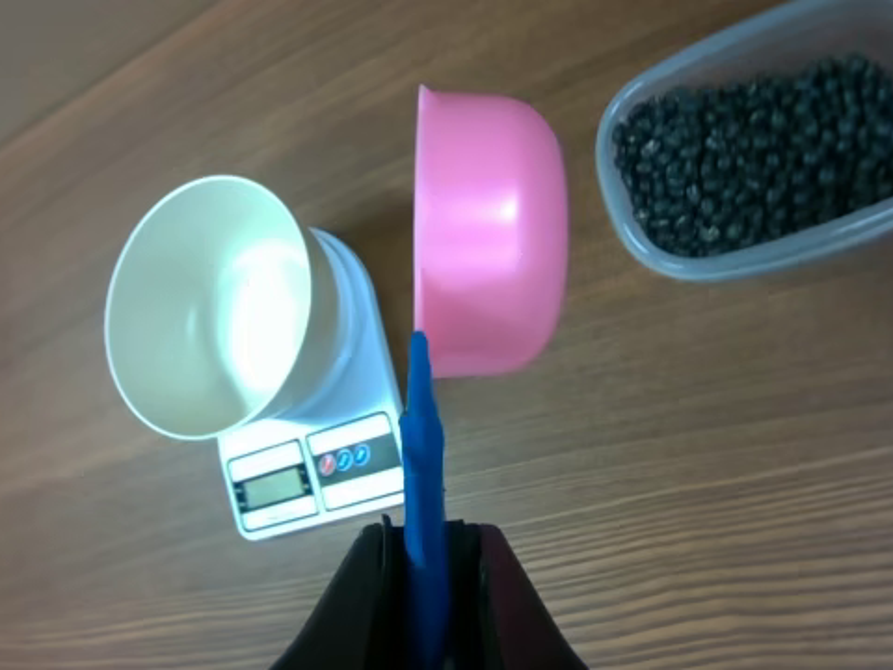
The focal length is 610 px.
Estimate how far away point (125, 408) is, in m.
0.532
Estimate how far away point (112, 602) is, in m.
0.508
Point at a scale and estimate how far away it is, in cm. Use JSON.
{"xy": [311, 462], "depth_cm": 42.5}
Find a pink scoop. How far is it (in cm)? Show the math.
Pixel: (492, 198)
Endpoints: (491, 95), (491, 375)
Size in the image = 375 - 95 = 280 px
Actual size: about 6.2 cm
Distance = focal length * actual size / size in the image = 610 * 6.2 / 280 = 13.5 cm
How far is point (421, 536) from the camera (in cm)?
7.9
